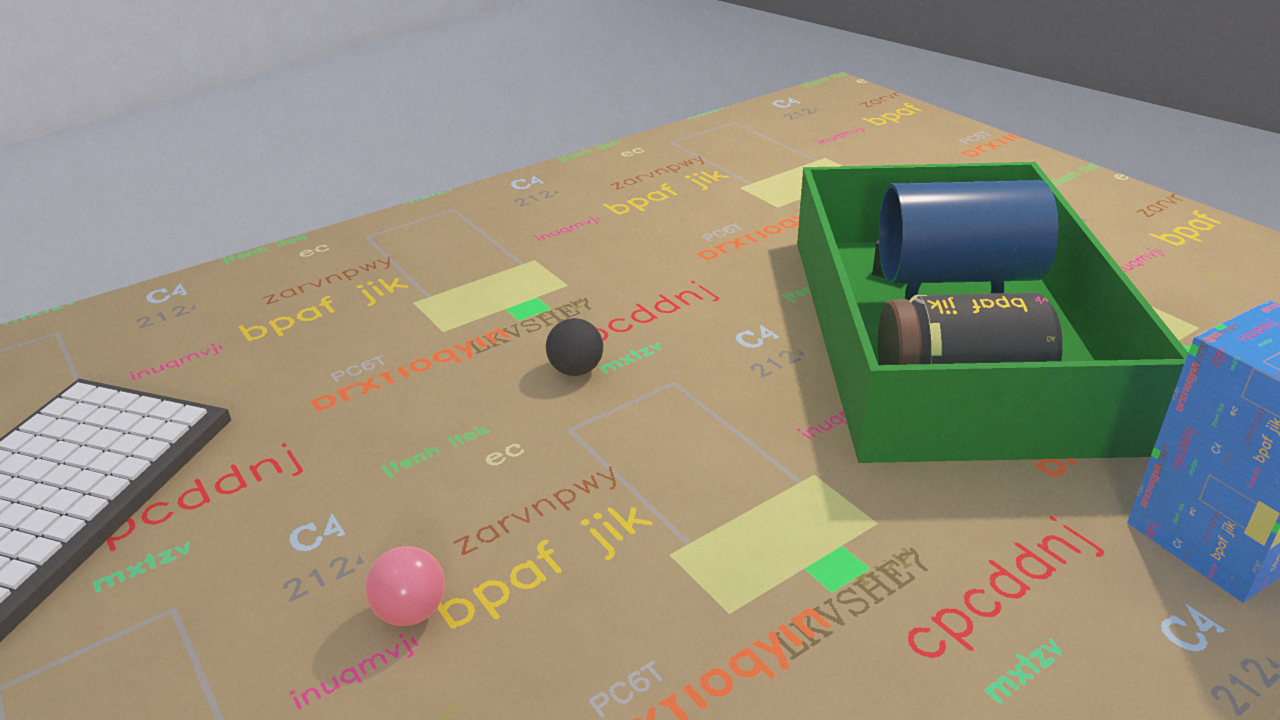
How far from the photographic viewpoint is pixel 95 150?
9.176 feet

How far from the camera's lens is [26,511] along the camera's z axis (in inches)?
23.94

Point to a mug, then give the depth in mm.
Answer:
(967, 233), 714 mm

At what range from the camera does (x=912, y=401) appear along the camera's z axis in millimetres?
623

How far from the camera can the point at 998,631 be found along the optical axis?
0.54 m

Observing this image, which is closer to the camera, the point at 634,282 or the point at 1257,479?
the point at 1257,479

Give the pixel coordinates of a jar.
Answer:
[969, 329]

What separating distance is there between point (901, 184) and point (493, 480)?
0.37 m

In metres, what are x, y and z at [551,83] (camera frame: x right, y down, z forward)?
(-0.282, -0.882, 3.158)

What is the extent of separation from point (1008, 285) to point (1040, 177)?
0.312ft

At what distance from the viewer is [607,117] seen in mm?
2911

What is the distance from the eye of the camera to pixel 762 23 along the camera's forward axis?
3624mm

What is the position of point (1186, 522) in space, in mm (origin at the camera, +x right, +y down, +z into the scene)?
(311, 93, 564)

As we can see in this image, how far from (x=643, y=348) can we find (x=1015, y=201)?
11.57 inches

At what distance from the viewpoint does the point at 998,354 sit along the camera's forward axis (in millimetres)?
656

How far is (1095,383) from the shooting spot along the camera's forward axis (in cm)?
61.6

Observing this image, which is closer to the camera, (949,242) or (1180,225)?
(949,242)

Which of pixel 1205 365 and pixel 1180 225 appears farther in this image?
pixel 1180 225

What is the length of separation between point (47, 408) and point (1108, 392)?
71.2 centimetres
